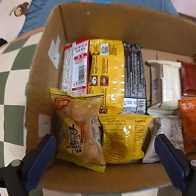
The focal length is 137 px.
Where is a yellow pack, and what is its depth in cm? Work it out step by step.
Pixel: (108, 75)
Endpoints: (89, 75), (124, 77)
Apparent span = sqrt((124 - 89)^2 + (77 - 75)^2) = 35 px
Real span: about 5.7 cm
Distance = focal length * real span / apparent span = 137 * 5.7 / 35 = 22.3 cm
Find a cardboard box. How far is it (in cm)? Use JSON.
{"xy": [125, 20], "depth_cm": 20.7}
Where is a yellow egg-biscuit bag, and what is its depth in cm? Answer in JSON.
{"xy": [79, 130], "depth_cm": 16.9}
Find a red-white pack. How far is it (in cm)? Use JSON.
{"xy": [77, 66], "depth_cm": 22.6}
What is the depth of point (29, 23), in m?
0.793
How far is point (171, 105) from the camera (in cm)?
21.8
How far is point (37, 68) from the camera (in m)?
0.147
